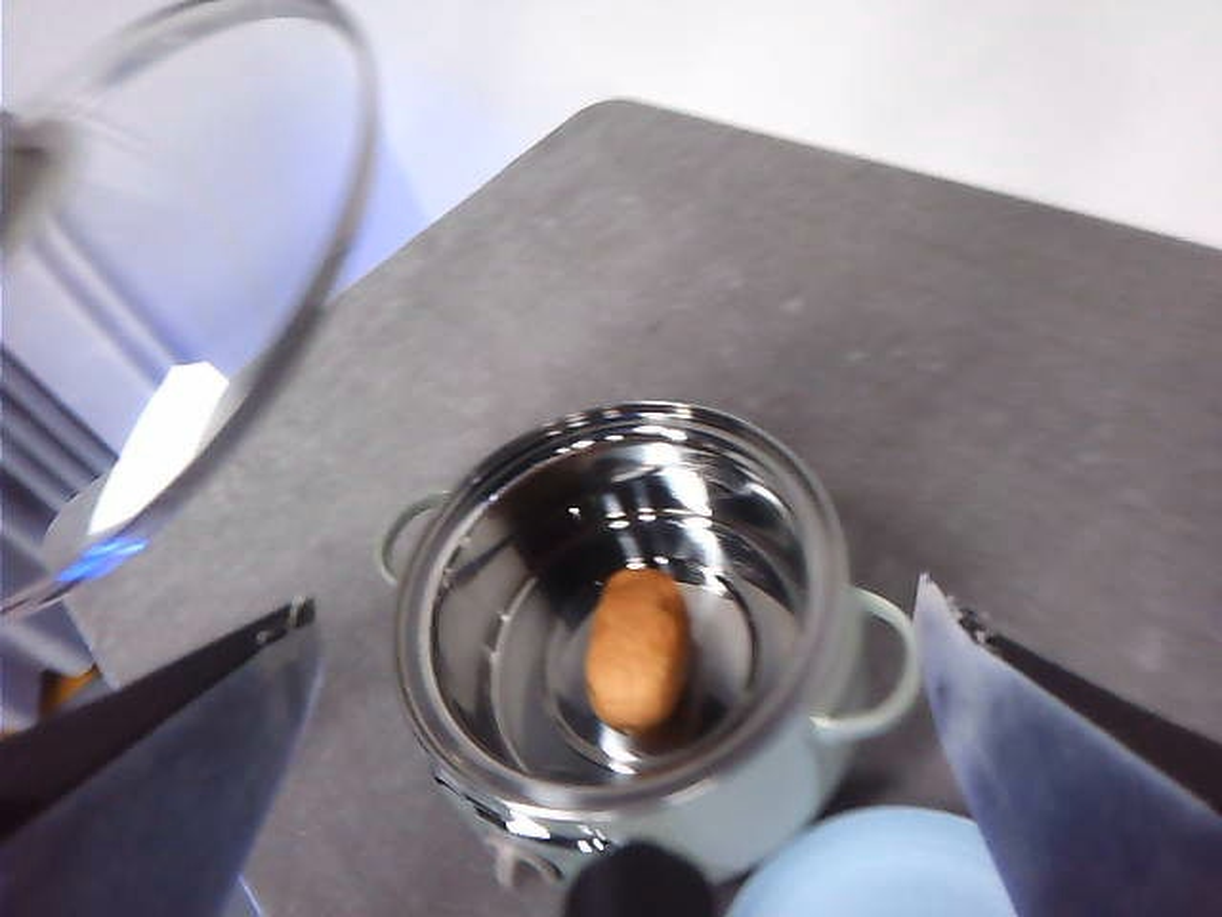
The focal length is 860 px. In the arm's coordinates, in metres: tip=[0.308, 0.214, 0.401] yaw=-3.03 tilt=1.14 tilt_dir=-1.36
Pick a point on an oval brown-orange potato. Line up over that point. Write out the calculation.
Oval brown-orange potato: pixel (636, 650)
Spot straight below the gripper: below the image
Offset right in the image ≈ -0.046 m
Offset up in the image ≈ 0.158 m
Image right, in the arm's axes = (cos(yaw), sin(yaw)) = (cos(-3.03), sin(-3.03)) = (-0.994, -0.111)
Image up, in the arm's axes = (-sin(yaw), cos(yaw)) = (0.111, -0.994)
Move = offset right * image right + offset up * image up = -0.046 * (-0.994, -0.111) + 0.158 * (0.111, -0.994) = (0.063, -0.152) m
Goal = tip + move = (0.308, 0.214) + (0.063, -0.152) = (0.371, 0.062) m
Distance to move = sqrt(0.063^2 + (-0.152)^2) = 0.165 m
Lined up before moving (within 0.02 m)? 0.165 >= 0.02, so no
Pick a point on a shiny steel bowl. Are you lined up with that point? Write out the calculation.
Shiny steel bowl: pixel (506, 593)
Spot straight below the gripper: below the image
Offset right in the image ≈ -0.135 m
Offset up in the image ≈ 0.231 m
Image right, in the arm's axes = (cos(yaw), sin(yaw)) = (cos(-3.03), sin(-3.03)) = (-0.994, -0.111)
Image up, in the arm's axes = (-sin(yaw), cos(yaw)) = (0.111, -0.994)
Move = offset right * image right + offset up * image up = -0.135 * (-0.994, -0.111) + 0.231 * (0.111, -0.994) = (0.160, -0.215) m
Goal = tip + move = (0.308, 0.214) + (0.160, -0.215) = (0.468, -0.001) m
Distance to move = sqrt(0.160^2 + (-0.215)^2) = 0.268 m
Lined up (within 0.02 m)? 0.268 >= 0.02, so no
